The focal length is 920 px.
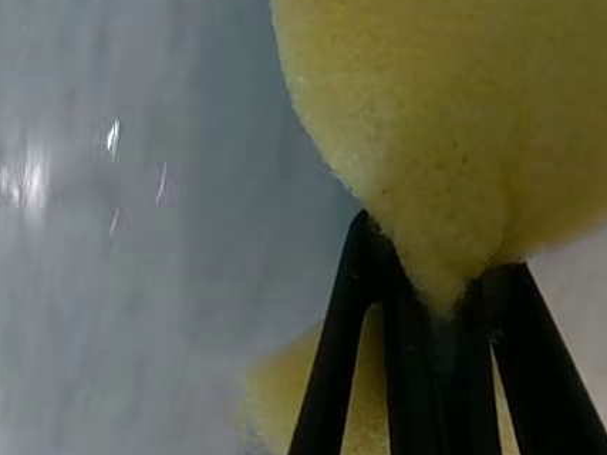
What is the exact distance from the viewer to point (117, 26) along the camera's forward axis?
0.124 meters

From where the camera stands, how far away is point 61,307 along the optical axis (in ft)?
0.441

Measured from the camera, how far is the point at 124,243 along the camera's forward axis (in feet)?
0.432

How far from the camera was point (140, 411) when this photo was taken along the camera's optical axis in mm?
140

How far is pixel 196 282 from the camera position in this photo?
0.438 feet

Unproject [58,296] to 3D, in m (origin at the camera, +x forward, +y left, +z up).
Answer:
(0.134, 0.035, -0.010)

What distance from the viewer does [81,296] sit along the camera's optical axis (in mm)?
134

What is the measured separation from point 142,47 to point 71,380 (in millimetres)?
51

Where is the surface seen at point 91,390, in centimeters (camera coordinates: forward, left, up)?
(13.9, 3.2, -2.5)

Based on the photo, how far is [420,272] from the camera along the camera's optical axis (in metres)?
0.111

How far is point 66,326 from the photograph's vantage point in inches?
5.32

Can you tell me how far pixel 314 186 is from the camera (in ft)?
0.428

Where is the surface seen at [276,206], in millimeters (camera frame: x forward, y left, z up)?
(131, 4, 3)
